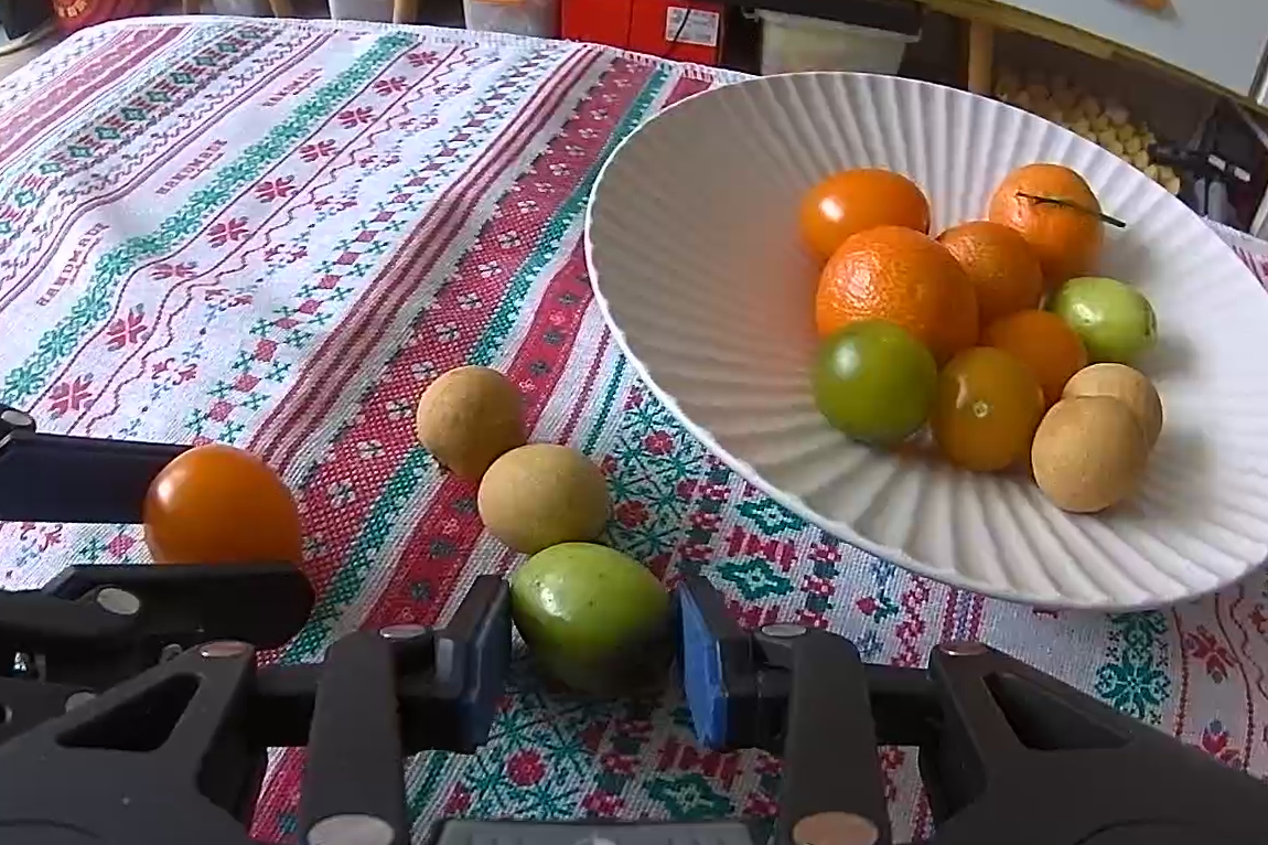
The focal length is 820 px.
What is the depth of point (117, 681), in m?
0.099
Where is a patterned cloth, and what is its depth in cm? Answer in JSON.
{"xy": [239, 231], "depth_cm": 26.1}
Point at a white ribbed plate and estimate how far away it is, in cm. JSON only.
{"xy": [705, 280], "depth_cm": 21.0}
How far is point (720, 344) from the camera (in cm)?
19.0
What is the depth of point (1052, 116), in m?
1.023
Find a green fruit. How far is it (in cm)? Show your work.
Pixel: (876, 375)
Edge pixels: (856, 439), (889, 323)
Size in pixels = √((889 − 856)² + (439 − 323)²) = 121 px
Real size ≈ 2.6 cm
Depth = focal length × real size / size in pixels = 820 × 2.6 / 121 = 17.6 cm
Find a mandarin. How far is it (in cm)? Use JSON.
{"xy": [894, 275], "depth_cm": 18.3}
